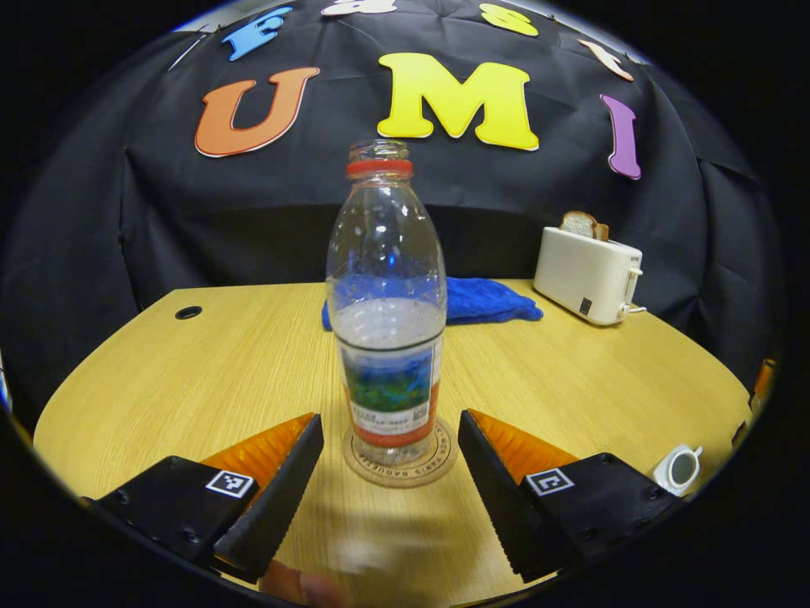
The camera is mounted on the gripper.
Could you tell me the width of the bottle?
(A) 10.3 cm
(B) 5.2 cm
(C) 2.7 cm
(D) 20.3 cm
-> (B) 5.2 cm
Distance of the round coaster from the lens?
(A) 15.0 cm
(B) 7.6 cm
-> (A) 15.0 cm
